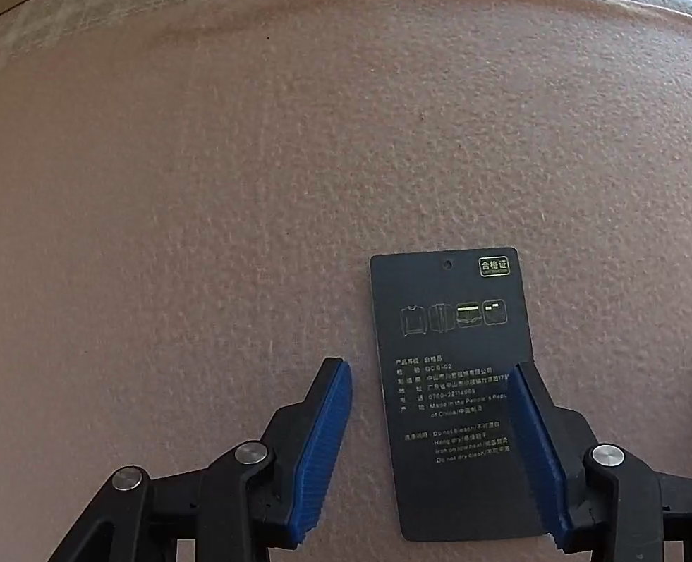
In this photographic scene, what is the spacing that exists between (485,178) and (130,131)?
0.142 meters

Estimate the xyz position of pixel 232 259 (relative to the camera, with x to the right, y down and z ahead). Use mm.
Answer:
(-38, -7, 142)

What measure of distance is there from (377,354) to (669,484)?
0.297 ft

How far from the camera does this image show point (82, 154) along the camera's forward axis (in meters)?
0.156

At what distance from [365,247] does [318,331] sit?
31mm

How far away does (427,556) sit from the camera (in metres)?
0.118

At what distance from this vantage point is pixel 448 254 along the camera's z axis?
138 millimetres

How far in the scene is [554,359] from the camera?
12.9 cm

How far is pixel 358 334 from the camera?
0.442 ft

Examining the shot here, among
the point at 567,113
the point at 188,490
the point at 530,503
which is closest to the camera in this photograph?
the point at 188,490

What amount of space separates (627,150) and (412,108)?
91 mm

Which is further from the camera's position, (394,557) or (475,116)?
(475,116)

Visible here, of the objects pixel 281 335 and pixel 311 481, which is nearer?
pixel 311 481

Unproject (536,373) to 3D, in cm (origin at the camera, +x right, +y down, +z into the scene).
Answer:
(5.0, 2.5, 10.6)

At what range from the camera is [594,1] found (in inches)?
6.41

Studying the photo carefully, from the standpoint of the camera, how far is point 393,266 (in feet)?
0.451

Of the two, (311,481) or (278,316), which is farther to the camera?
(278,316)

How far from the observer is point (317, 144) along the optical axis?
149 millimetres

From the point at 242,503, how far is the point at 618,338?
129 mm

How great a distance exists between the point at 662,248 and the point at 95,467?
8.98 inches

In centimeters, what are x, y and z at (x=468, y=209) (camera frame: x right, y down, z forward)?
(4.1, -2.4, 14.2)

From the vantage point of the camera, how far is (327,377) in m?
0.113

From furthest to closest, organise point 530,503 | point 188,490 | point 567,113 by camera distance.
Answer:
point 567,113
point 530,503
point 188,490
